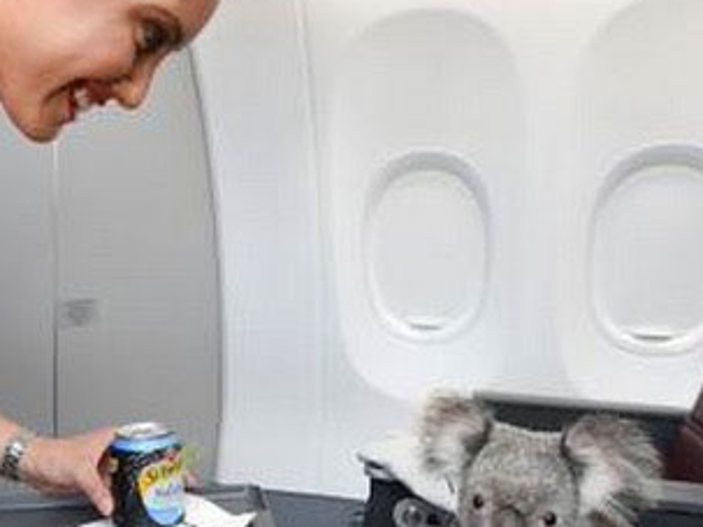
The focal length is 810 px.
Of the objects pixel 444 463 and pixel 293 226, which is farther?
pixel 293 226

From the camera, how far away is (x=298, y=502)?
8.49 ft

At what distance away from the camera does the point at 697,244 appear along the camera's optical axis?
239cm

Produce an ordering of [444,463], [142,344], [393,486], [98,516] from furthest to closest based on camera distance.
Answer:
[142,344] > [393,486] > [444,463] > [98,516]

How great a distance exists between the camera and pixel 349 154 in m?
2.55

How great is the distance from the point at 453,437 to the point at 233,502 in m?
0.39

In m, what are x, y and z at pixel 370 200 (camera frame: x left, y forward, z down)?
(-0.04, 2.55, -0.19)

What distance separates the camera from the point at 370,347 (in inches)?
102

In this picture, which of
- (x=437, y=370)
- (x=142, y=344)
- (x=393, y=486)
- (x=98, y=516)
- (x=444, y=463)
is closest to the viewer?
(x=98, y=516)

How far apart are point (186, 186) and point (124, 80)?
67.2 inches

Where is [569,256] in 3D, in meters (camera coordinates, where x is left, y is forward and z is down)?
(-0.58, 2.42, -0.01)

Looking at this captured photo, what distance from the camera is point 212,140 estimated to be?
2577mm

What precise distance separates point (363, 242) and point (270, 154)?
40cm

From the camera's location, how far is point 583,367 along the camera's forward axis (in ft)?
7.99

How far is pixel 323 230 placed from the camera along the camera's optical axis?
8.44ft

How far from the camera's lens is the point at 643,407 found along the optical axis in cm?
211

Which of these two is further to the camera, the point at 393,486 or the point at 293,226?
the point at 293,226

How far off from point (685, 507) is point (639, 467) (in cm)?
33

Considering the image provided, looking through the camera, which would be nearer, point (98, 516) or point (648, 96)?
point (98, 516)

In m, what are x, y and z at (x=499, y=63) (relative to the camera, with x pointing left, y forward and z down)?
(-0.39, 2.41, -0.55)

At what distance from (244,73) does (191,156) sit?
1.01 ft

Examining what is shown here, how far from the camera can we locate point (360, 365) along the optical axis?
101 inches

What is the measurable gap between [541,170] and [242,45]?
0.95 m
